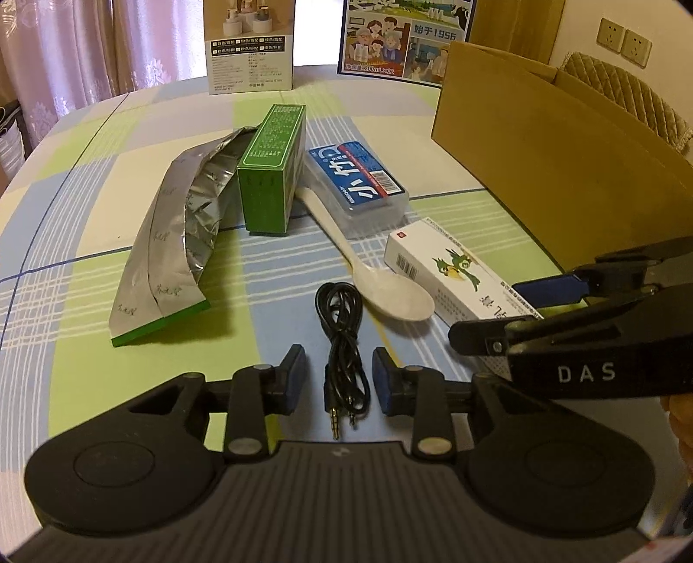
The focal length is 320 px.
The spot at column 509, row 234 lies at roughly 0.258 m from the camera.
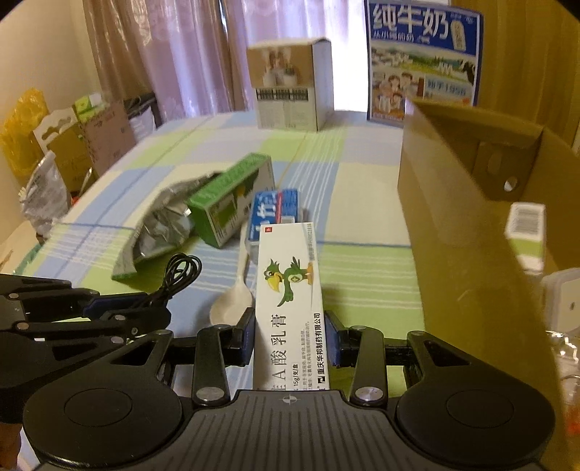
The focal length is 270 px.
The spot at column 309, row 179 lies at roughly 0.375 m from the camera.
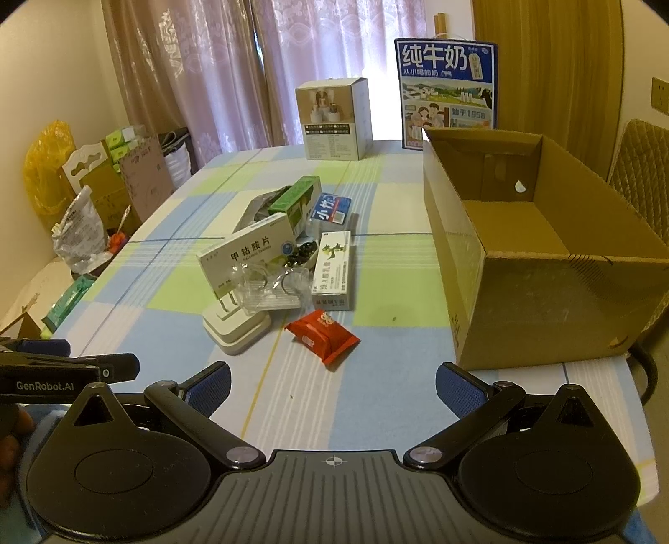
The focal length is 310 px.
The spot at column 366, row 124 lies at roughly 0.676 m from the camera.
